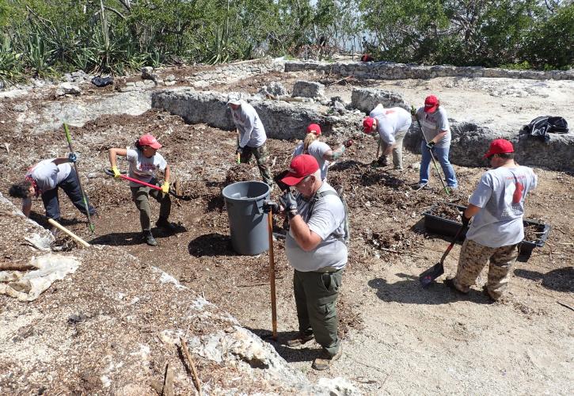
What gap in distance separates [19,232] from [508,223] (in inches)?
202

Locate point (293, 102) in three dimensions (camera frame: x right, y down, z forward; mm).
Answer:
(173, -2607, 11008)

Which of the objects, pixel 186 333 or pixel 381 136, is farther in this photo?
pixel 381 136

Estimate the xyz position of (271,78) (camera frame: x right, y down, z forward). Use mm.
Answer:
(-588, -4690, 15750)

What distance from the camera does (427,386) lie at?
353 cm

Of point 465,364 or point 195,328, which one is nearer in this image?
point 195,328

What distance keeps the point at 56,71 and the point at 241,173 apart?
9175mm

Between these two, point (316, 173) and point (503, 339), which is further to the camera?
point (503, 339)

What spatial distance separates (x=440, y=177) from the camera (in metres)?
6.63

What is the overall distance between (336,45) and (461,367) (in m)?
22.9

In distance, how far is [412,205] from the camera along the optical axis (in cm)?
658

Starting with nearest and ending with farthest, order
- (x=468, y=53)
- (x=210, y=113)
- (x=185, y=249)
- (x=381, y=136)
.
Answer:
1. (x=185, y=249)
2. (x=381, y=136)
3. (x=210, y=113)
4. (x=468, y=53)

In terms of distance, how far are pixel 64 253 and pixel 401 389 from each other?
336 cm

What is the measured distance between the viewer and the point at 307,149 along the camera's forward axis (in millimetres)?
5520

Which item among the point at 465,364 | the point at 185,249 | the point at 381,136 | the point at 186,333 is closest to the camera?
the point at 186,333

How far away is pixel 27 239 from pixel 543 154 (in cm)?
829

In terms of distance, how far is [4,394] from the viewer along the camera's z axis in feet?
7.70

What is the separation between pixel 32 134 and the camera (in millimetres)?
10219

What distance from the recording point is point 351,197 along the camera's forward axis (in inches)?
268

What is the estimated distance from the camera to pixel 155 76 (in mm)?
13336

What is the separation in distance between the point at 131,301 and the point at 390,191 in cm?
489

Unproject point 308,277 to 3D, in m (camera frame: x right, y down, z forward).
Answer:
(0.18, 0.67, 3.42)

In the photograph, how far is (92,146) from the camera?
959 centimetres
